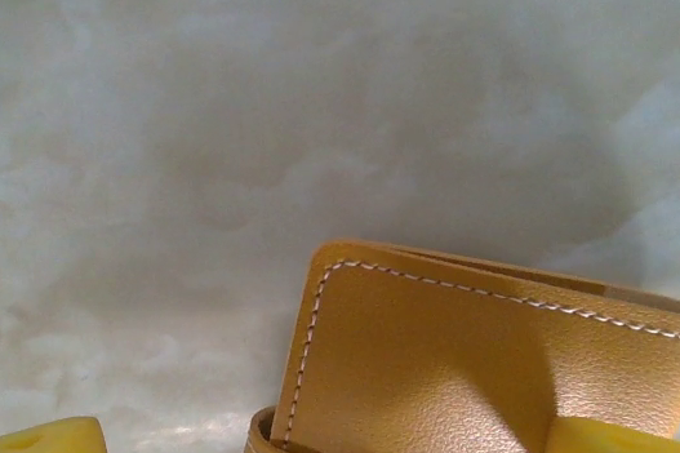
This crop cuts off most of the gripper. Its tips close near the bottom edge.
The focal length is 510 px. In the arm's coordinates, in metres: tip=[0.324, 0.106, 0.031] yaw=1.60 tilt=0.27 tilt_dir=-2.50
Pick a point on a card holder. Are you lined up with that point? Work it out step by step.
Card holder: pixel (452, 377)
Spot straight below the gripper: (328, 437)
Offset right in the image ~ 0.021 m
Offset up in the image ~ 0.013 m
Image right, in the arm's axes = (cos(yaw), sin(yaw)) = (cos(1.60), sin(1.60)) = (-0.029, 1.000)
Image up, in the arm's axes = (-sin(yaw), cos(yaw)) = (-1.000, -0.029)
Move = offset right * image right + offset up * image up = 0.021 * (-0.029, 1.000) + 0.013 * (-1.000, -0.029) = (-0.014, 0.021) m
Goal = tip + move = (0.324, 0.106) + (-0.014, 0.021) = (0.310, 0.127) m
Length of the move = sqrt((-0.014)**2 + 0.021**2) = 0.025 m
Lined up (within 0.02 m)? 0.025 >= 0.02, so no
